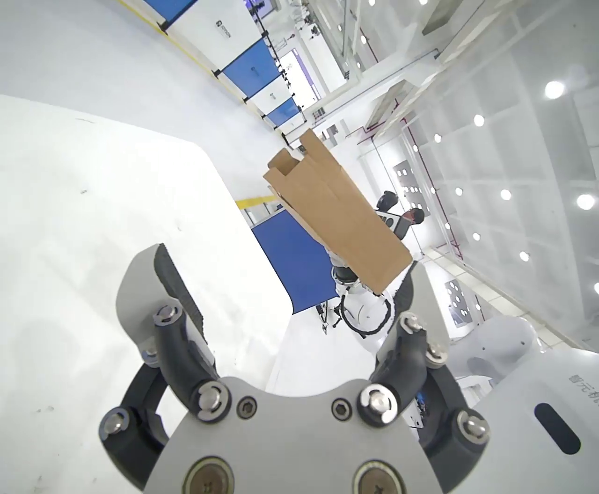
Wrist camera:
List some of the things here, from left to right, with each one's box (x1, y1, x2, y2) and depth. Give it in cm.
white partition panel: [170, 0, 261, 69]; 312.0 cm
blue partition panel: [222, 39, 281, 98]; 408.0 cm
white partition panel: [250, 77, 291, 115]; 491.7 cm
blue partition panel: [252, 211, 337, 313]; 132.6 cm
blue partition panel: [267, 98, 300, 127]; 557.4 cm
white partition panel: [279, 113, 305, 134]; 640.4 cm
display screen: [280, 49, 321, 109]; 613.7 cm

